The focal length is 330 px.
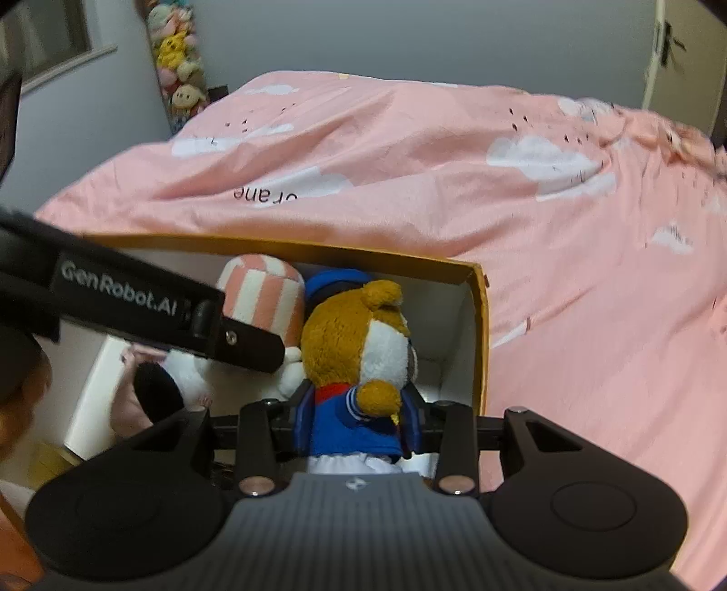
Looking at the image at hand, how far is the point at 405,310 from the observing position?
205mm

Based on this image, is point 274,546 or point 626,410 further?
point 626,410

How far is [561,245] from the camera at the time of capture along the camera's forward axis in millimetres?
325

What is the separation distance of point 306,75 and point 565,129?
747mm

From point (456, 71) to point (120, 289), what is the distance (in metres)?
1.85

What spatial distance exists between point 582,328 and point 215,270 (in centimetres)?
25.0

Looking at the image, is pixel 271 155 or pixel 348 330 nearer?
pixel 348 330

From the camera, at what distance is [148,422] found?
182 mm

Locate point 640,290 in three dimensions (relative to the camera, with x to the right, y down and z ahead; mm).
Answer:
(245, -14, 219)

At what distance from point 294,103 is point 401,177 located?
0.49 metres

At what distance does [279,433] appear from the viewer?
92 millimetres

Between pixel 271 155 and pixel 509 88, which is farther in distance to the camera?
pixel 509 88

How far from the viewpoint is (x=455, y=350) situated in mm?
200

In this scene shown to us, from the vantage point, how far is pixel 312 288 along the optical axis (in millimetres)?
178

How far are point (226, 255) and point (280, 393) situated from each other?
92 millimetres

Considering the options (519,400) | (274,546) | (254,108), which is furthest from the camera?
(254,108)

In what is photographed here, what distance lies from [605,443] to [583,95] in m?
1.93

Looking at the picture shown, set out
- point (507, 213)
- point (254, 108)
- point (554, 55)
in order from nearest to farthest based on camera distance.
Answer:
point (507, 213) → point (254, 108) → point (554, 55)

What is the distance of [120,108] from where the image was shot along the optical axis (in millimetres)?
1210

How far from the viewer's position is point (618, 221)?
363 mm

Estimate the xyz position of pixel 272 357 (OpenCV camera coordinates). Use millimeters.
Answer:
(-38, 22, 149)

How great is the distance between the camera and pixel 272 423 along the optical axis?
96mm

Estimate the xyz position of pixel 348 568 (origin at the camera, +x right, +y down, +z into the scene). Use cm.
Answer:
(-0.1, 3.5, 3.6)
